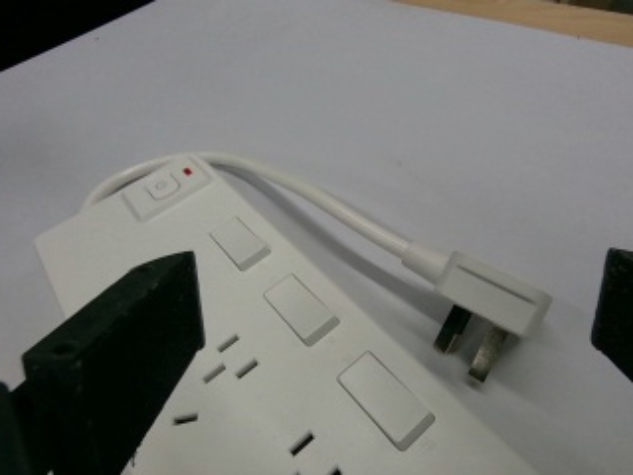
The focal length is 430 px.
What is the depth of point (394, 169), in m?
0.23
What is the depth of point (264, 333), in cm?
14.6
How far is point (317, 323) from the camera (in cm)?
14.5
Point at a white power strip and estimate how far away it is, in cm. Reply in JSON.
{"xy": [303, 398], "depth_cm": 13.0}
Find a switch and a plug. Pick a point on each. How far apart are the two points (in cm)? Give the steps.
Switch: pixel (382, 394), depth ≈ 12.8 cm
Plug: pixel (487, 293), depth ≈ 13.7 cm
Offset across the image ≈ 4.4 cm
Depth offset = 13.7 - 12.8 = 0.9 cm
Total distance = sqrt(offset across the image^2 + depth offset^2) = sqrt(4.4^2 + 0.9^2) = 4.5 cm
